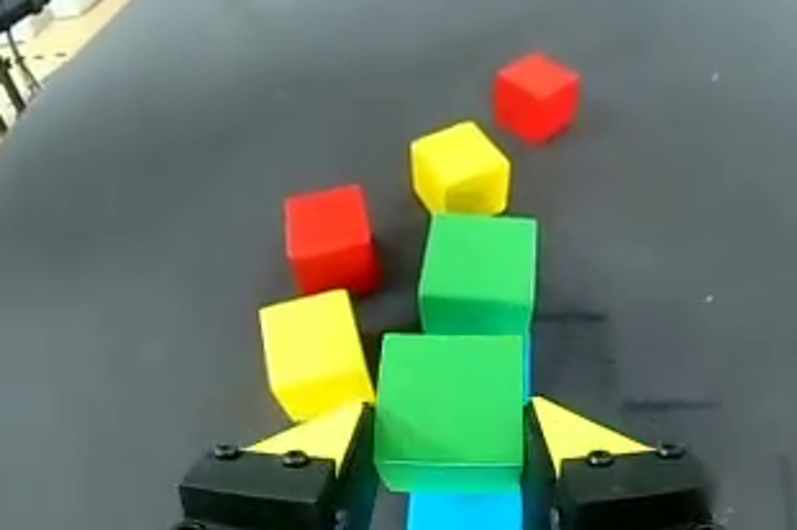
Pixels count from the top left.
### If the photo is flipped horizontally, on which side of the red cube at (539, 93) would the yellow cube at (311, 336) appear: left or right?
right

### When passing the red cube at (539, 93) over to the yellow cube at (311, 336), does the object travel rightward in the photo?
no

